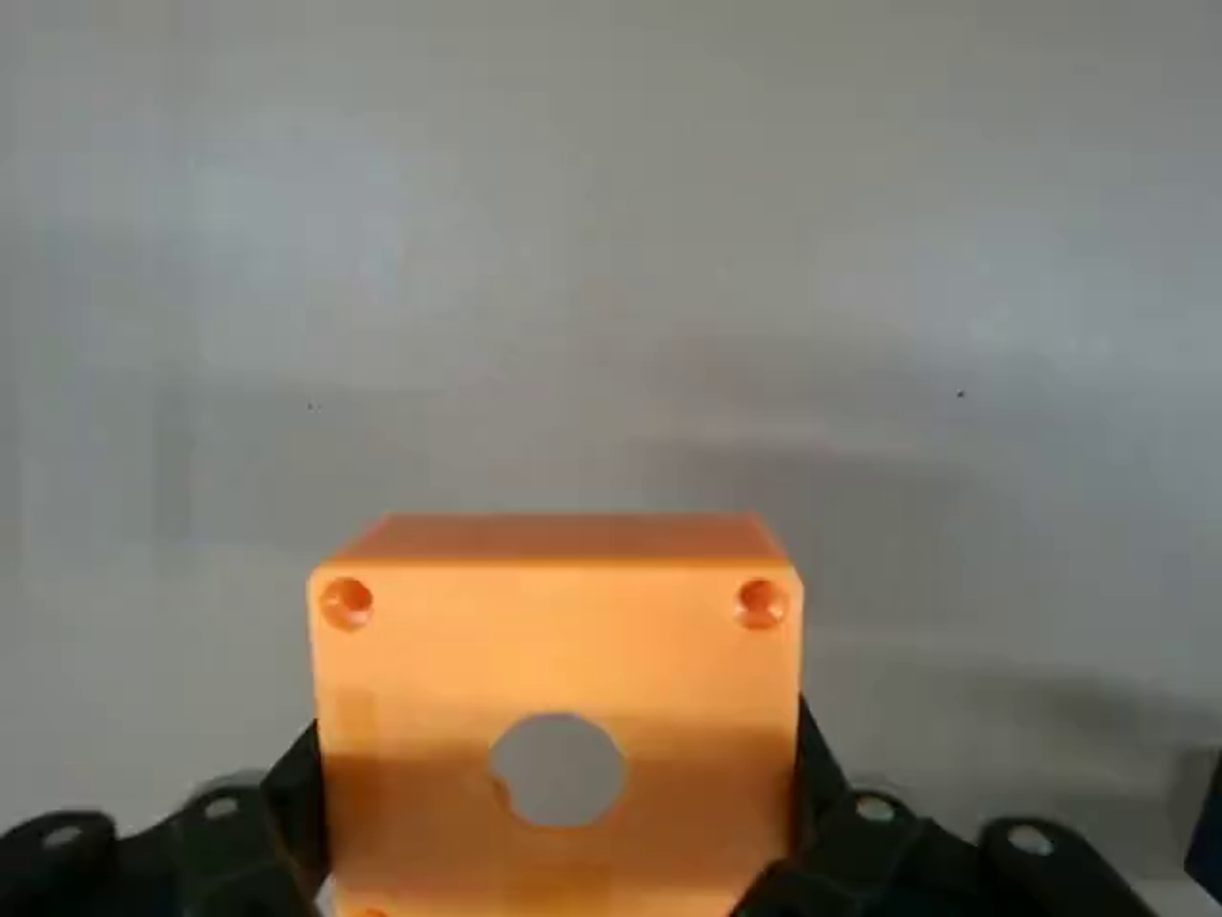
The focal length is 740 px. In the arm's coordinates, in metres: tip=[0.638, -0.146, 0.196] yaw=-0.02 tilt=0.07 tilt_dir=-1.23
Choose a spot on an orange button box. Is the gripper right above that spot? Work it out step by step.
Orange button box: at (556, 707)
Spot straight below the gripper: (575, 709)
Gap right in the image ≈ -0.001 m
Gap up in the image ≈ 0.020 m
Image right, in the arm's axes = (cos(yaw), sin(yaw)) = (cos(-0.02), sin(-0.02)) = (1.000, -0.020)
Image up, in the arm's axes = (-sin(yaw), cos(yaw)) = (0.020, 1.000)
Move = gap right · image right + gap up · image up = -0.001 · (1.000, -0.020) + 0.020 · (0.020, 1.000) = (-0.001, 0.020) m
Goal = tip + move = (0.638, -0.146) + (-0.001, 0.020) = (0.637, -0.126) m
Length of the move = √((-0.001)² + 0.020²) = 0.02002 m
Lined up (within 0.02 m)? 0.02002 ≥ 0.02, so no
